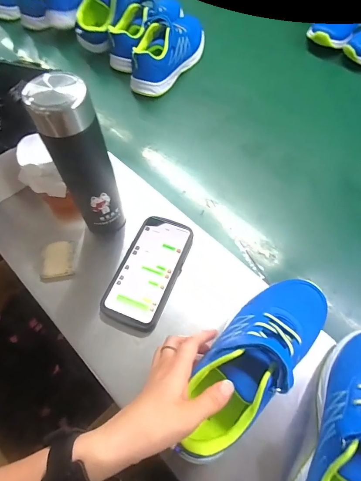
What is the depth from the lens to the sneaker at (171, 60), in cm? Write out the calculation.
Edges: (190, 15), (138, 94)
Actual size across the line of sight ≈ 19.8 cm
Apparent size = √((190 - 138)² + (94 - 15)²) = 95 px
Focal length ≈ 320 px
Depth = focal length · actual size / apparent size = 320 · 19.8 / 95 = 66.7 cm
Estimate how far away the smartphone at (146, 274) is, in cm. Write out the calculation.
Edges: (171, 220), (123, 325)
Actual size across the line of sight ≈ 16.2 cm
Apparent size = √((171 - 123)² + (325 - 220)²) = 115 px
Depth = focal length · actual size / apparent size = 320 · 16.2 / 115 = 45.1 cm
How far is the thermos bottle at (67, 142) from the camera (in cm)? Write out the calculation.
Edges: (42, 73), (121, 228)
Actual size across the line of sight ≈ 21.5 cm
Apparent size = √((121 - 42)² + (228 - 73)²) = 174 px
Depth = focal length · actual size / apparent size = 320 · 21.5 / 174 = 39.5 cm
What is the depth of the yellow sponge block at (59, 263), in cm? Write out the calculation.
Edges: (57, 241), (57, 278)
Actual size across the line of sight ≈ 5.4 cm
Apparent size = 278 - 241 = 37 px
Depth = focal length · actual size / apparent size = 320 · 5.4 / 37 = 46.7 cm
